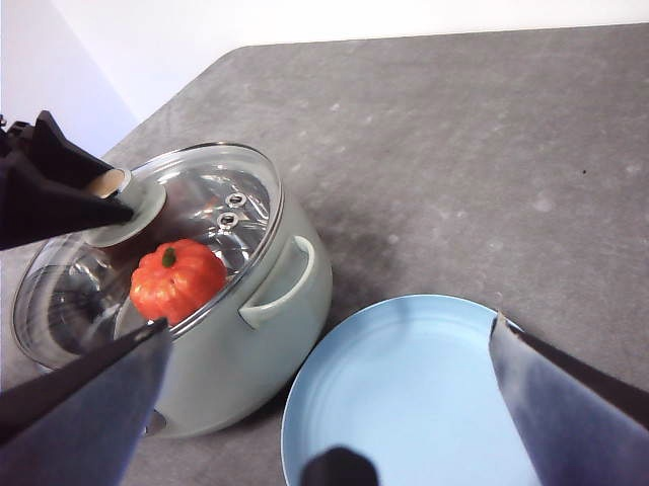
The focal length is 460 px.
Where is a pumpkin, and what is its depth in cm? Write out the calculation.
Position in the image: (177, 280)
Edges: (137, 308), (212, 252)
Span in pixels = sqrt((212 - 137)^2 + (308 - 252)^2) = 94 px
Actual span: about 7.8 cm
Depth = focal length * actual span / span in pixels = 460 * 7.8 / 94 = 38.2 cm
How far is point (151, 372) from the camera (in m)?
0.113
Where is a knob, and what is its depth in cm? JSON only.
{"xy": [148, 206], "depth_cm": 36.2}
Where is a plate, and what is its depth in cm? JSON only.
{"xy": [406, 385], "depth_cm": 36.1}
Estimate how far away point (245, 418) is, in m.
0.393
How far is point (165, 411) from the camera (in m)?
0.330
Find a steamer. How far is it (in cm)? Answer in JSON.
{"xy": [255, 345], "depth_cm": 33.1}
